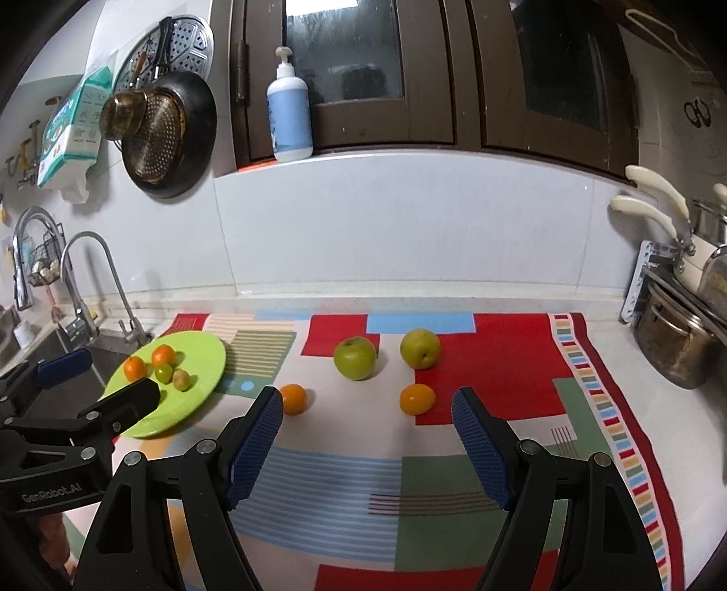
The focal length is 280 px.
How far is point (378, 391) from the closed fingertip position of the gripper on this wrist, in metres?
0.187

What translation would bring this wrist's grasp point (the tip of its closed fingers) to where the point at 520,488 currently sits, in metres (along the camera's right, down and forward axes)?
(0.041, 0.012, -0.071)

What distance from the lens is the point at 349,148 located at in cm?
38.1

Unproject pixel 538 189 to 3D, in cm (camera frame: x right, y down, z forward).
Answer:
(24.2, -17.4, 31.5)

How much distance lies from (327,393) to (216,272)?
0.303 meters

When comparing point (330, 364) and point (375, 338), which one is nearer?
point (330, 364)

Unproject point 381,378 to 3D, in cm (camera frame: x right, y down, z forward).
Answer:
(1.7, 7.7, 32.7)

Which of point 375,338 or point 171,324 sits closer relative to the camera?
point 375,338

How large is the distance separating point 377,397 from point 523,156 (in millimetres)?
416

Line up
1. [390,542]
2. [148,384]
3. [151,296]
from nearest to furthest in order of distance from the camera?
[148,384] < [390,542] < [151,296]

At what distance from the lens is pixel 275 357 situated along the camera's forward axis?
1.212ft

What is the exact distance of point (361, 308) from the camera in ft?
1.390

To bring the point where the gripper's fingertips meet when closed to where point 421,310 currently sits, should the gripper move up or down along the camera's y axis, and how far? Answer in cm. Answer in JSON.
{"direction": "up", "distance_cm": 4.0}

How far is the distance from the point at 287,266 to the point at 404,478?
0.340 m

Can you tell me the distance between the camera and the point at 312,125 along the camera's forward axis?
1.195 ft

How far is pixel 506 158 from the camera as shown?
1.029 feet

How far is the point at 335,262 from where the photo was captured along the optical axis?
412 mm

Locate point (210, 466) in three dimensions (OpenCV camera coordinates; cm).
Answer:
(-4.6, 4.5, 6.4)

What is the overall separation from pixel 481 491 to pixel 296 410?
0.198 metres

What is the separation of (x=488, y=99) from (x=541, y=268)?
280 mm

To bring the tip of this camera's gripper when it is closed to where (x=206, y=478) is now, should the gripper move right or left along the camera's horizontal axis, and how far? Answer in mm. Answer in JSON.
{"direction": "left", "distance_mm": 45}

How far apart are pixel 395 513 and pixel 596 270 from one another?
1.549 feet

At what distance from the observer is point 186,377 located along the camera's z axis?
0.302 m

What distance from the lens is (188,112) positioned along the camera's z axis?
26.0 cm

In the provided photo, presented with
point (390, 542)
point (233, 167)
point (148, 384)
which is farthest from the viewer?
point (233, 167)

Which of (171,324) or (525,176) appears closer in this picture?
(525,176)

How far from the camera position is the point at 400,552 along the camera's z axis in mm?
153
